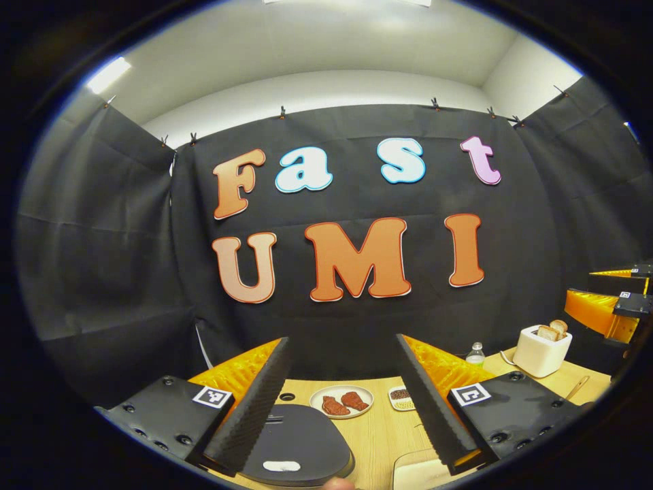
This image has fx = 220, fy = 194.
Input: i need the depth for the bottle at (475, 354)
Output: 43.0 centimetres.
Input: Which one is closer to the lens, the small dish at (401, 402) or the spot at pixel (201, 160), in this image?
Output: The small dish at (401, 402).
Input: What is the Euclidean distance between the bottle at (475, 354) and the plate at (341, 401)?
Output: 44.5 centimetres.
Input: Which is more close to camera, the spot at pixel (271, 96) or the plate at (341, 401)?
Output: The plate at (341, 401).
